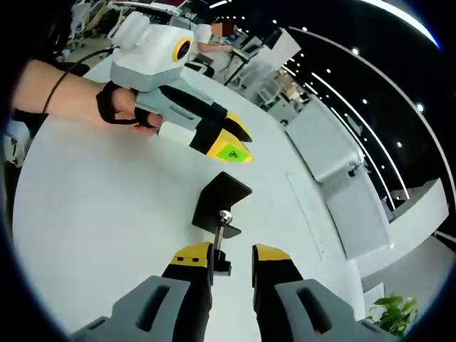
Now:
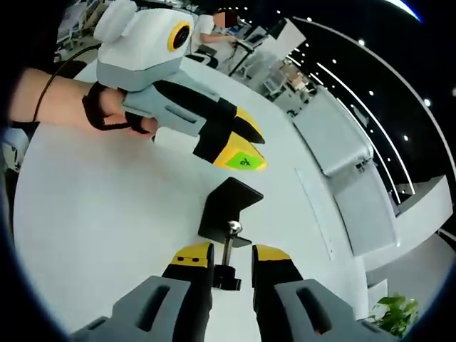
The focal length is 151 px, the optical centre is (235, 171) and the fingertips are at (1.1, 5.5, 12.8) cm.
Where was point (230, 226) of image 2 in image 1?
[221, 215]
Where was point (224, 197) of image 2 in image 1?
[216, 189]
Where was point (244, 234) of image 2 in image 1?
[234, 224]
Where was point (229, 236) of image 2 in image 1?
[220, 224]
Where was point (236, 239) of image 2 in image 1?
[227, 228]
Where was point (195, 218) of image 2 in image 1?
[189, 209]
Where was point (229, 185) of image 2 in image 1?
[221, 179]
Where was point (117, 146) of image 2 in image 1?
[121, 142]
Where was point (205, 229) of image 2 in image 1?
[198, 219]
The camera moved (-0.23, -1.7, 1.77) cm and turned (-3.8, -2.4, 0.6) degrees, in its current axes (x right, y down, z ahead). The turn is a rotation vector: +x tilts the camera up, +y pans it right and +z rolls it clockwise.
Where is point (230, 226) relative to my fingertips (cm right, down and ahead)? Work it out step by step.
In image 1: (221, 215)
Lens distortion: small
With the camera's turn undone = (221, 215) rotated by (3.8, 2.4, -0.6) degrees = (228, 204)
Shift in y = 204 - 226 = -22 px
Pixels from centre = 204 - 171 = 33 px
Depth = (focal length * move down - pixels from centre * move ahead) / shift = (151 * (-1.7) - 33 * 1.77) / (-22) = (-256.7 - 58.41) / (-22) = -315.11 / (-22) = 14.3 cm
Right of the camera ≈ -0.5 cm
Down from the camera ≈ 5.4 cm
Offset = (right, down, depth) - fingertips = (-0.5, 5.4, 14.3) - (1.1, 5.5, 12.8) = (-1.6, -0.1, 1.5) cm
Between the fingers? no
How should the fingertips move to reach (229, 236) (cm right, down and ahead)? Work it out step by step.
In image 1: (220, 224)
Lens distortion: too large to triangulate
Depth ≈ 13.8 cm
Right of the camera ≈ -0.6 cm
Down from the camera ≈ 6.4 cm
Offset = (right, down, depth) - fingertips = (-0.6, 6.4, 13.8) - (1.1, 5.5, 12.8) = (-1.7, 0.9, 1.0) cm
Between the fingers? maybe
